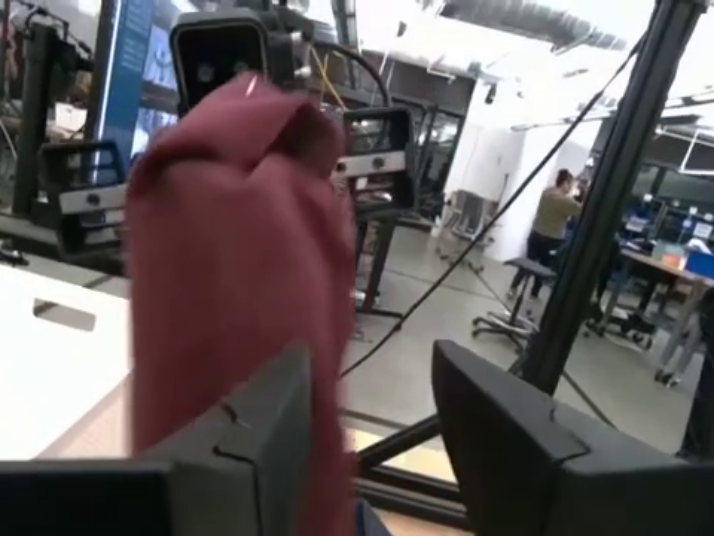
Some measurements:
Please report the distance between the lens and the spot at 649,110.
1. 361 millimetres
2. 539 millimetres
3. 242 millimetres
2

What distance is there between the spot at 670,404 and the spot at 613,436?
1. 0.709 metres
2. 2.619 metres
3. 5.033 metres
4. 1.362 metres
3

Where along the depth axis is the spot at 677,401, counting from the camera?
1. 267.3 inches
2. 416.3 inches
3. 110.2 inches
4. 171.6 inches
4

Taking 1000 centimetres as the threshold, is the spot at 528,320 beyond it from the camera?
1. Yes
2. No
2

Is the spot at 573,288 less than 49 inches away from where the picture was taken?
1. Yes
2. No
1

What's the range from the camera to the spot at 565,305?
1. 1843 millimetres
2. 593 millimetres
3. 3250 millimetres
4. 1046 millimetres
2

